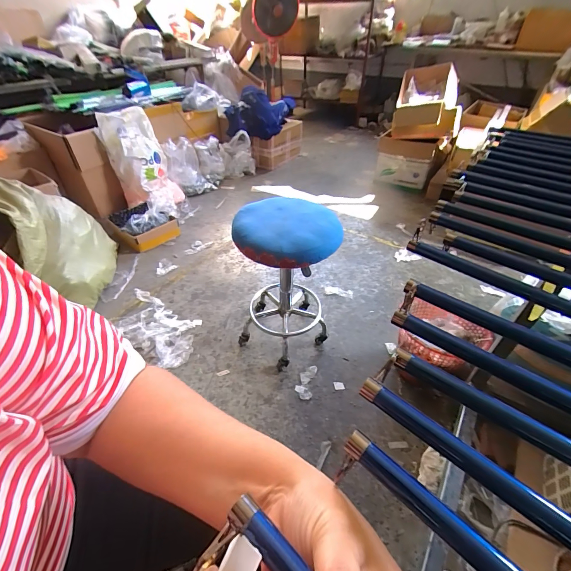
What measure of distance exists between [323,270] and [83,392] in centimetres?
147.0

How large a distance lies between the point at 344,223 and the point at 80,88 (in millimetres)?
2122

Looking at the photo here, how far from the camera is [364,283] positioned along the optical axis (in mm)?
1581

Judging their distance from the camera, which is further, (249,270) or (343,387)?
(249,270)

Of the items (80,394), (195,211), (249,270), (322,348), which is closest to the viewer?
(80,394)

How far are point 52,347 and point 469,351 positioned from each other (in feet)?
1.020

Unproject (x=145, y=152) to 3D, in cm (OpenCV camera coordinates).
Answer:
(-89.9, -85.4, 195.3)

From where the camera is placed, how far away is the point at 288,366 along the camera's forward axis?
119.5cm

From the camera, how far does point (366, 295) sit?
1518 millimetres

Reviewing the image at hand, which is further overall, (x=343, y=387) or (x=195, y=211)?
(x=195, y=211)

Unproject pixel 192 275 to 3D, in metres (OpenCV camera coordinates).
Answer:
(-0.494, -0.052, 1.611)

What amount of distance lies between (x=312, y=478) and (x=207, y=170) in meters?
2.531

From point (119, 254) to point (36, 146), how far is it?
2.934ft

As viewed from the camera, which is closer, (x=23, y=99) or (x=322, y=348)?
(x=322, y=348)

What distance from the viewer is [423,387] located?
109.5cm

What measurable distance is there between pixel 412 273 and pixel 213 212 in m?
1.361

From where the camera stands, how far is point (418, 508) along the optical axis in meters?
0.166

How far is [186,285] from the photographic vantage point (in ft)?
5.085

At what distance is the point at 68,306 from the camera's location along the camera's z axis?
0.816 feet

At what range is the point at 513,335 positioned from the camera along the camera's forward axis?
0.261m

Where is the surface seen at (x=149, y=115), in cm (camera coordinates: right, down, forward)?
(-95.7, -120.0, 215.0)

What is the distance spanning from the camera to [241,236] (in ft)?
2.950

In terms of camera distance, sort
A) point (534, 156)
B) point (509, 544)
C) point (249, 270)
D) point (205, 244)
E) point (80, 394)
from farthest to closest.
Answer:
point (205, 244) → point (249, 270) → point (509, 544) → point (534, 156) → point (80, 394)
